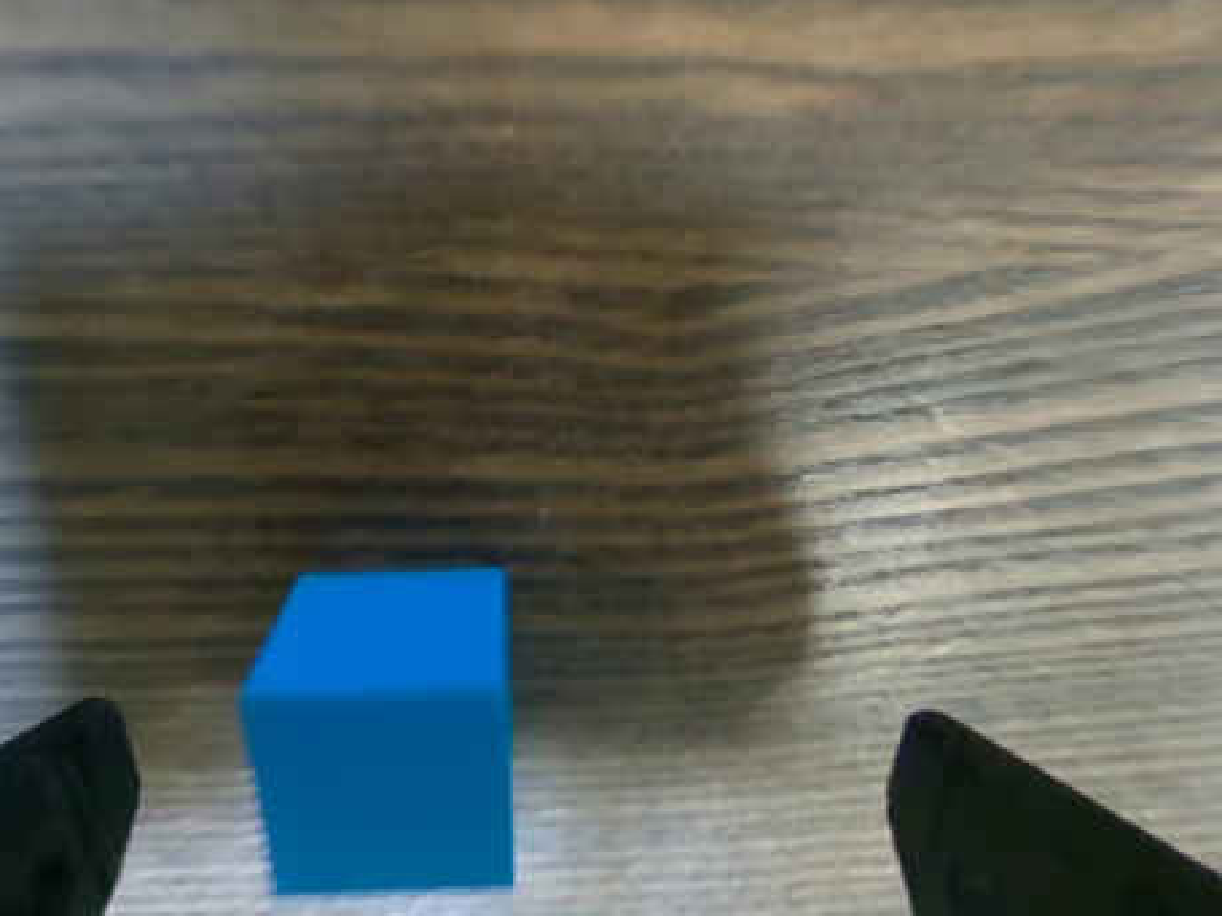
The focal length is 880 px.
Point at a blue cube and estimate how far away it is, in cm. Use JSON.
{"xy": [371, 705], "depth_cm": 8.4}
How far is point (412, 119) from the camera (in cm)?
9.3
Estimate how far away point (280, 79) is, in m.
0.09
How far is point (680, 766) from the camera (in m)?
0.12
